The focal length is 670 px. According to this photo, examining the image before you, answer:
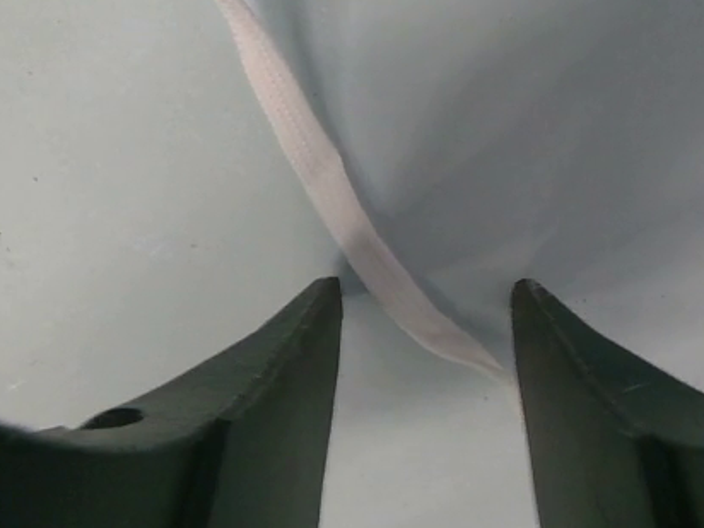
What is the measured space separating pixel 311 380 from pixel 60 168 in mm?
80

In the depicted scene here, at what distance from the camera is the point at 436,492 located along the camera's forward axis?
0.18m

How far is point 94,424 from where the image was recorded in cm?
7.7

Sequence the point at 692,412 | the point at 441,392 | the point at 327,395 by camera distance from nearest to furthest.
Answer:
the point at 692,412
the point at 327,395
the point at 441,392

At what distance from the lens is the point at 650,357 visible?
15.3 centimetres

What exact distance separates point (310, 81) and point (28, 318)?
0.321 ft

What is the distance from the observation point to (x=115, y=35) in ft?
0.45

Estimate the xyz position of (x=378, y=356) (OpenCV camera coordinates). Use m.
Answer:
(0.007, 0.022, 0.165)

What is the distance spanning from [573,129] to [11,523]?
0.12 meters

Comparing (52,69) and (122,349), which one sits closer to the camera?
(52,69)

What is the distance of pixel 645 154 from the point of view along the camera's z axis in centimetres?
12.9

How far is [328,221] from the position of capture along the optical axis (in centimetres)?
14.9

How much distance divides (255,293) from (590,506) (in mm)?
99

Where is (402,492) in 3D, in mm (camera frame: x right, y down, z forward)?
(14, 62, 186)

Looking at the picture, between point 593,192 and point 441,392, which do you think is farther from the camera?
point 441,392

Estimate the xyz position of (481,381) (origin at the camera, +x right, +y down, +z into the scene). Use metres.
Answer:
(0.032, 0.029, 0.164)

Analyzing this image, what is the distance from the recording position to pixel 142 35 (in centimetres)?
13.6

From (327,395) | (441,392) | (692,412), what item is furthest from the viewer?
(441,392)

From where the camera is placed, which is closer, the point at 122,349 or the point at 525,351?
the point at 525,351

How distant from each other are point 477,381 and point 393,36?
0.279 feet

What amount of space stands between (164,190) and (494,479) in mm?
111

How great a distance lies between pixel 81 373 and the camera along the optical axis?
184 mm

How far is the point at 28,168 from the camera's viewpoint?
0.512 feet
